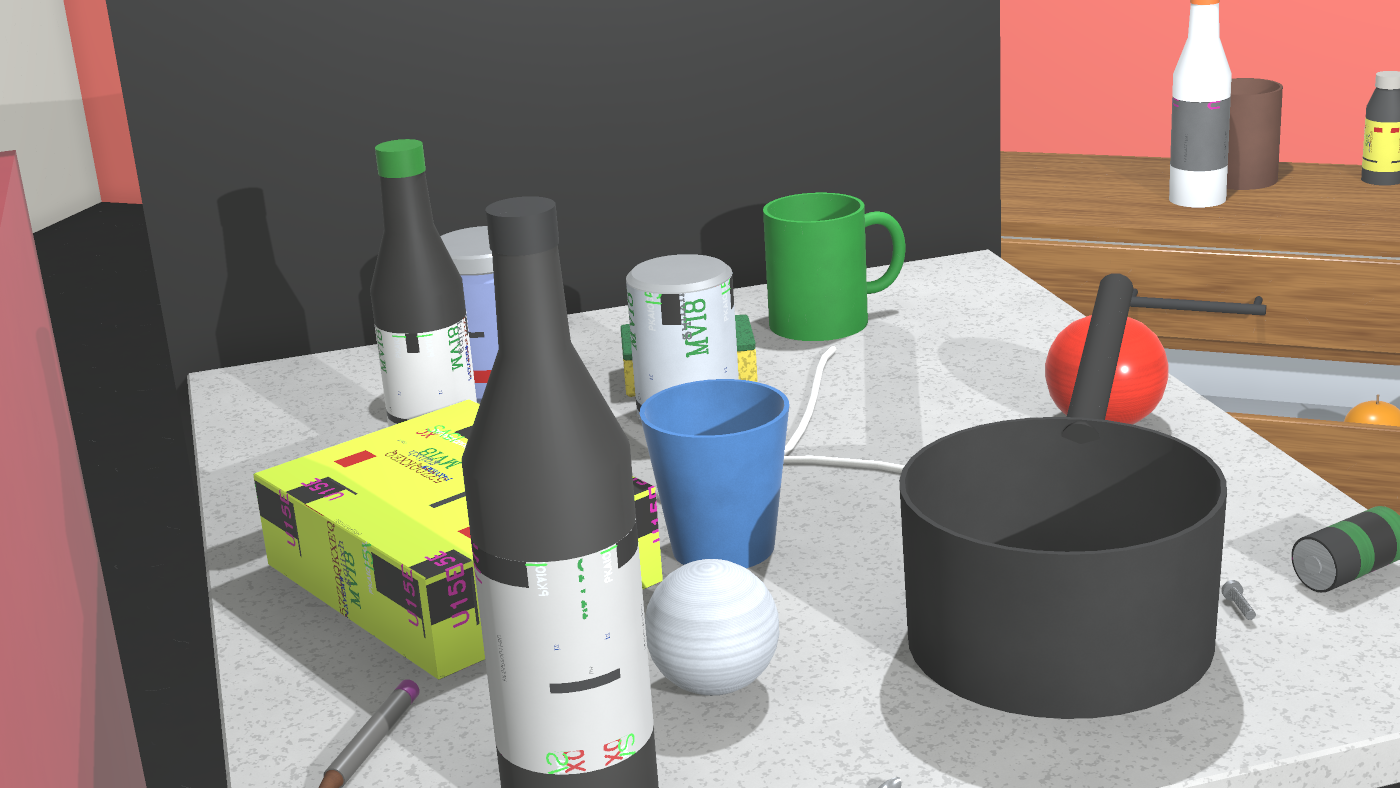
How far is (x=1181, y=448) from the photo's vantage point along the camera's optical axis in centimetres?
104.0

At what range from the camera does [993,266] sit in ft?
5.321

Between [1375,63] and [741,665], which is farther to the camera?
[1375,63]

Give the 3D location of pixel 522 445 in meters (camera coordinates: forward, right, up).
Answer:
(0.823, -0.077, -0.022)

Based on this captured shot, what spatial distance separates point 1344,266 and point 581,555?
51.12 inches

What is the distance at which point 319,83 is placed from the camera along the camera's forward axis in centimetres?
145.5

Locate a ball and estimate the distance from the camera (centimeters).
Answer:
(711,627), 96.9 centimeters

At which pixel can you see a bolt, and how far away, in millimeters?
(1235, 595), 1057 millimeters

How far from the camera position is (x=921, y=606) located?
100.0cm

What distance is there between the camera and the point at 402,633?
1.060 m

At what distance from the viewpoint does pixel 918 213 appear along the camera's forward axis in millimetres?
1634

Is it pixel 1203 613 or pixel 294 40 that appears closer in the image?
pixel 1203 613

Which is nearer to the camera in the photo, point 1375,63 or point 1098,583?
point 1098,583

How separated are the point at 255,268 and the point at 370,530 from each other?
479mm

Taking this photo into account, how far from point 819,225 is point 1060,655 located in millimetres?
567

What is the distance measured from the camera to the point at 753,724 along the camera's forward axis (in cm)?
98.0

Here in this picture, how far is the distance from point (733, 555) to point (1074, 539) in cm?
20.0

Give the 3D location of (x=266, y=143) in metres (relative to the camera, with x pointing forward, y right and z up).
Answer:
(1.460, -0.332, 0.192)

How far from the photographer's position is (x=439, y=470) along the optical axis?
1.147 m
